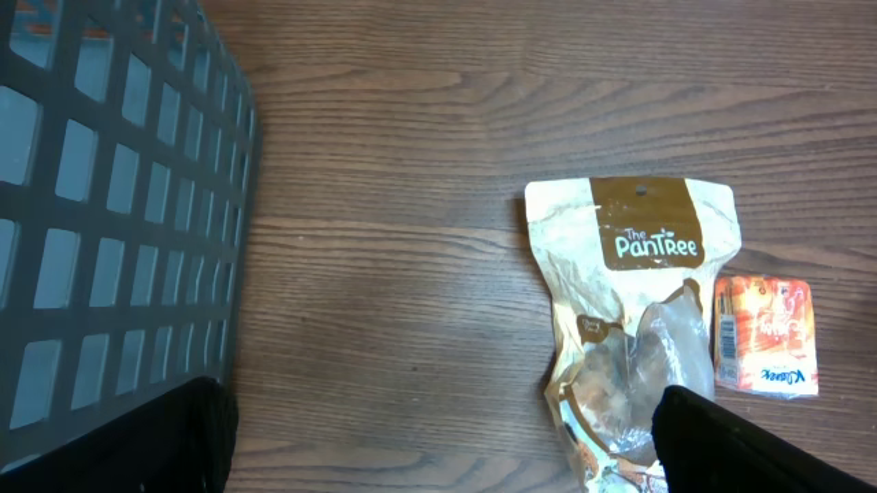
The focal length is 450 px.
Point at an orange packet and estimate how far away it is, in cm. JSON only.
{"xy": [765, 329], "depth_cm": 29.0}
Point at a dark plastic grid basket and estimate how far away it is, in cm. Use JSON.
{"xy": [132, 136], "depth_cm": 17.6}
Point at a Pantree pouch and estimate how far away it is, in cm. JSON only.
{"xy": [635, 237], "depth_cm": 28.1}
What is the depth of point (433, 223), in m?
0.333
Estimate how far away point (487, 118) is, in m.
0.341
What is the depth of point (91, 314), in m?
0.162
